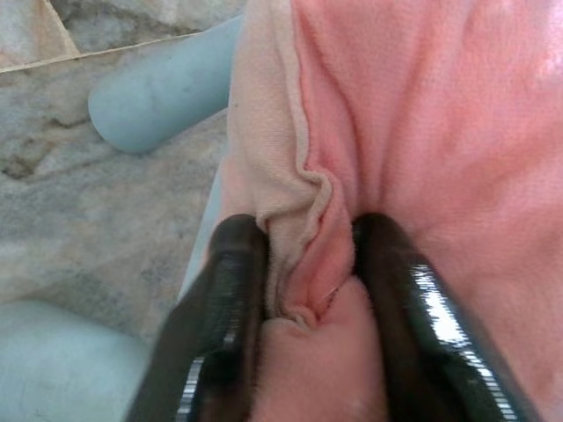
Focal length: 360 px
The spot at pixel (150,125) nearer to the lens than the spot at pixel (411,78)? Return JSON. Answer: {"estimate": false}
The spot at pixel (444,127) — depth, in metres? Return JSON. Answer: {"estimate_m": 0.087}
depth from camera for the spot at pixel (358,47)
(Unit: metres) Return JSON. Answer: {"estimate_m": 0.082}
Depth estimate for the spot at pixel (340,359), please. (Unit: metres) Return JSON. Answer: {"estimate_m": 0.064}
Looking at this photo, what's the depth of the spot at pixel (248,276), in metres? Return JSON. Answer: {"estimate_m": 0.070}
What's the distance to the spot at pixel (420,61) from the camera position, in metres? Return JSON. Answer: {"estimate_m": 0.083}
